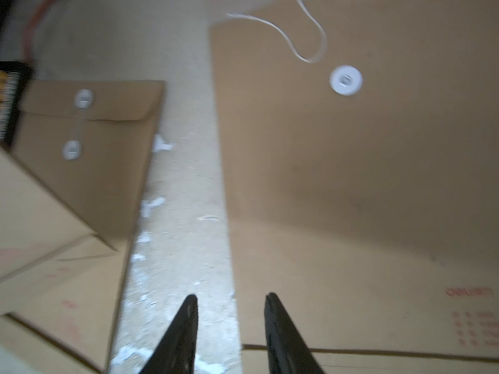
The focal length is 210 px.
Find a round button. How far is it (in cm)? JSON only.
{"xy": [346, 80], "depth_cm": 18.5}
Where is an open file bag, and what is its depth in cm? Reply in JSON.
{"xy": [385, 194], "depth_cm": 16.7}
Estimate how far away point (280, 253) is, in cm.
18.6
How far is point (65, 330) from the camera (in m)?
0.248
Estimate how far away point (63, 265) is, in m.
0.225
